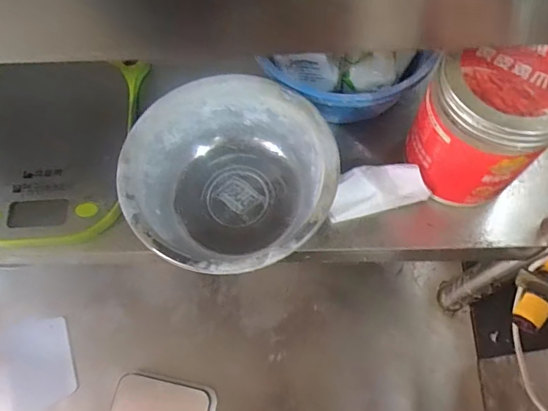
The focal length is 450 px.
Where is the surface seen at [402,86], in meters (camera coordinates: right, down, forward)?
(0.103, -0.095, 0.358)

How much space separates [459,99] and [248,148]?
0.20 meters

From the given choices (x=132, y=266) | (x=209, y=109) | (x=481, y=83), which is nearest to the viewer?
(x=481, y=83)

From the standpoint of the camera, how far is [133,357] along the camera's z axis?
612mm

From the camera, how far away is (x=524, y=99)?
287 mm

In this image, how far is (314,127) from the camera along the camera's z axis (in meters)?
0.35

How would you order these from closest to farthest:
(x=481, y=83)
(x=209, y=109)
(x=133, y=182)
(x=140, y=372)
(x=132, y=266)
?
(x=481, y=83)
(x=133, y=182)
(x=209, y=109)
(x=140, y=372)
(x=132, y=266)

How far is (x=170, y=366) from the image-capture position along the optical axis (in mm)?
620

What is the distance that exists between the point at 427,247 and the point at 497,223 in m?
0.07

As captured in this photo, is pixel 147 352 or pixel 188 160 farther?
pixel 147 352

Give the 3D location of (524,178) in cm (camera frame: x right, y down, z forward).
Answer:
(22.7, -2.5, 40.4)

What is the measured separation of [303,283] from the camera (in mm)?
665

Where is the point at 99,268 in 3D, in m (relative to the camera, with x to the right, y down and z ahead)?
(-0.261, 0.095, 0.668)

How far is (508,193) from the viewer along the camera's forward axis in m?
0.40

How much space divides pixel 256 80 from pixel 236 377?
425 mm

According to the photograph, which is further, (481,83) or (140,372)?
(140,372)

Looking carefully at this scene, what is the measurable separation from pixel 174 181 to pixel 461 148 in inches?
8.99

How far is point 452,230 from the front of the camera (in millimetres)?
404

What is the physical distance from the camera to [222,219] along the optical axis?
0.39m

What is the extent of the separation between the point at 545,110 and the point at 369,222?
0.506 ft

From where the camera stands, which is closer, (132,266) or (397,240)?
(397,240)

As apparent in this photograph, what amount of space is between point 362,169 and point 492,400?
1.292 feet

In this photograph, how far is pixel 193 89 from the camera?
1.198ft
